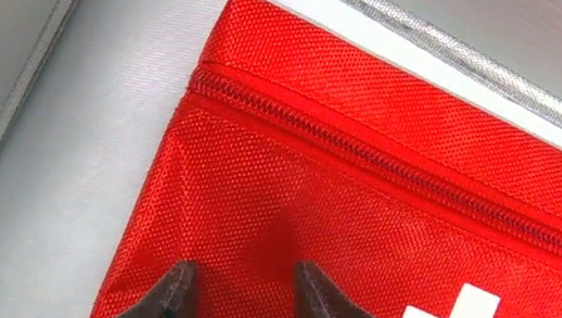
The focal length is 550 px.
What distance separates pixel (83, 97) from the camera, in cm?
14.9 cm
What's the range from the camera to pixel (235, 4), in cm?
15.0 cm
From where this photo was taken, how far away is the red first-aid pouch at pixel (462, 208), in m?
0.153 m
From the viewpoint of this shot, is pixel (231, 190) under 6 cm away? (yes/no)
no
